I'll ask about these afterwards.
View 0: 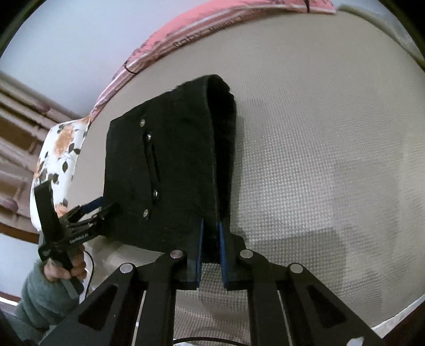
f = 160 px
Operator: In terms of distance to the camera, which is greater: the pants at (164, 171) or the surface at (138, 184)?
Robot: Of the pants at (164, 171) and the surface at (138, 184), the one farther from the camera is the surface at (138, 184).
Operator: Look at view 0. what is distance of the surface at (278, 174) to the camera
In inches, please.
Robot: From the look of it, the surface at (278, 174) is 5.9 in from the camera.
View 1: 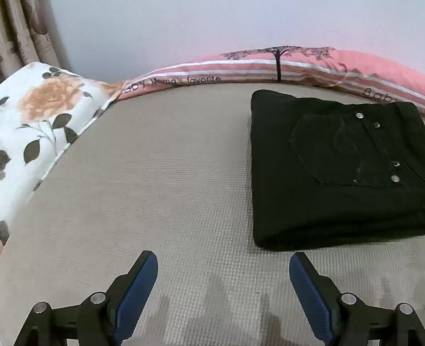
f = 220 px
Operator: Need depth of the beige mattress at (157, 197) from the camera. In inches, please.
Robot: The distance between the lens and the beige mattress at (157, 197) is 10.2 in.
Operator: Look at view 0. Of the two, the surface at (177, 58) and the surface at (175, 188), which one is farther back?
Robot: In terms of distance to the camera, between the surface at (177, 58) and the surface at (175, 188) the larger belongs to the surface at (177, 58).
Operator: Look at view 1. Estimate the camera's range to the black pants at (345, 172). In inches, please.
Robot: The black pants at (345, 172) appear at a camera distance of 8.2 in.
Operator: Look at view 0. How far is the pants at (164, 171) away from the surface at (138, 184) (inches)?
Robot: distance from the pants at (164, 171) to the surface at (138, 184) is roughly 2.1 in
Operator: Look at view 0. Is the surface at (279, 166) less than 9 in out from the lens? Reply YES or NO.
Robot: YES
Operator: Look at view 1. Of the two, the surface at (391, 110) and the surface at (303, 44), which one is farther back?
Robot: Ranking the surface at (391, 110) and the surface at (303, 44) by depth, the farther comes out as the surface at (303, 44).
